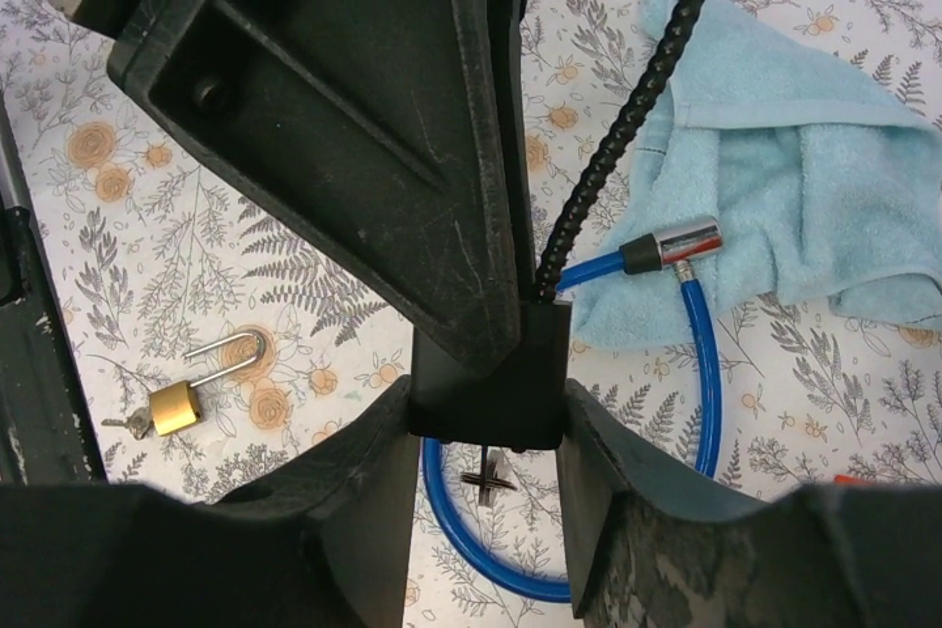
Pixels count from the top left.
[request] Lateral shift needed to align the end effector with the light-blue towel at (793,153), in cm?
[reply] right by 19.5 cm
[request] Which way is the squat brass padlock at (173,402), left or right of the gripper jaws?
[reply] left
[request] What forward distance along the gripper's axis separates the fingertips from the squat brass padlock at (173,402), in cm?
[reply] 11.1 cm
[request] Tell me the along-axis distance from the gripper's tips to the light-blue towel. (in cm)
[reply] 23.4 cm
